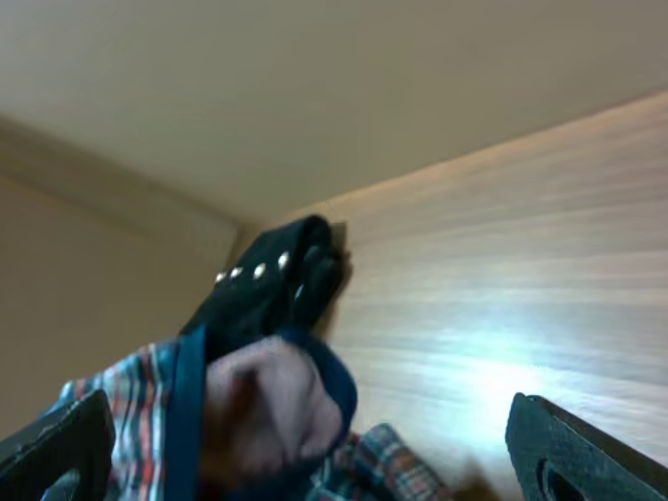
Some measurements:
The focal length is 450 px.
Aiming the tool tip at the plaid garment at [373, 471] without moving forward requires 3.8 cm right and 21.6 cm down.
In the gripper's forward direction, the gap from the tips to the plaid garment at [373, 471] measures 16.3 cm.
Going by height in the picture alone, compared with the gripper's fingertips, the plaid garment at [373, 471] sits lower.
